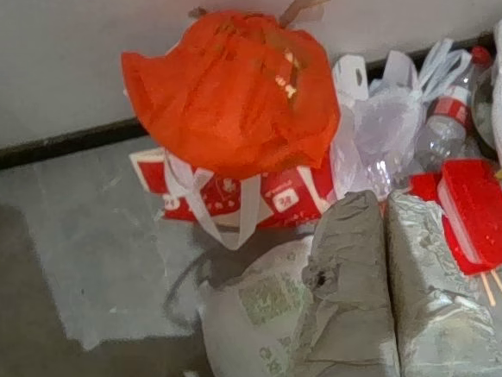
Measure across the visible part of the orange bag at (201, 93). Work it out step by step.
Actual span ≈ 23.1 cm
Edges: (132, 105), (330, 73)
Apparent span = √((330 - 132)² + (105 - 73)²) = 201 px
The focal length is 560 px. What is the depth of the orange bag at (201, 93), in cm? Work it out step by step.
Depth = focal length · actual span / apparent span = 560 · 23.1 / 201 = 64.4 cm
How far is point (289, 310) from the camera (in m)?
0.696
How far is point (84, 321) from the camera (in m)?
0.850
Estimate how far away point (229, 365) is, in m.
0.703
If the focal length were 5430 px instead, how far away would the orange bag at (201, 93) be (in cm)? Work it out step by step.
Depth = focal length · actual span / apparent span = 5430 · 23.1 / 201 = 624.0 cm
